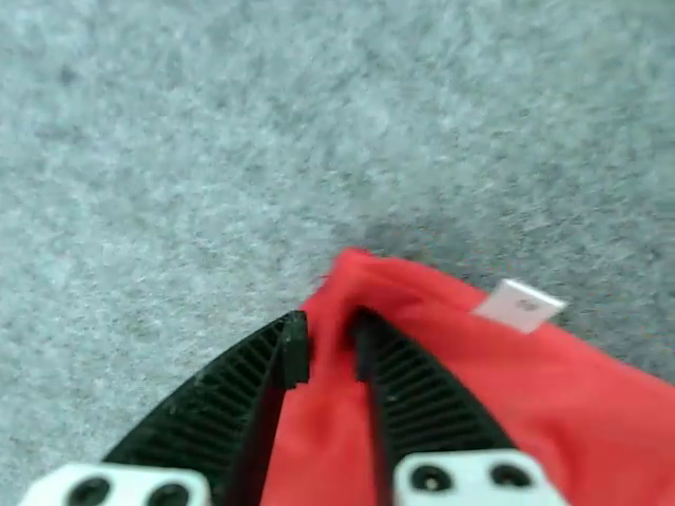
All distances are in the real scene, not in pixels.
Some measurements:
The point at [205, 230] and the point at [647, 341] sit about 14.0 cm from each other.
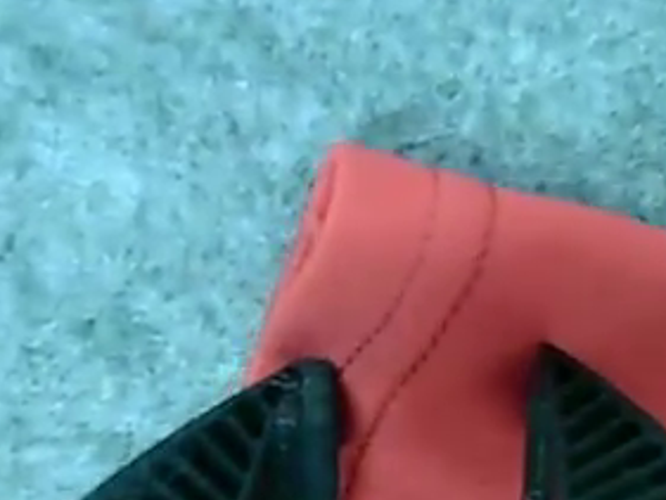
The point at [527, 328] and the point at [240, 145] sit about 3.7 cm from each other.
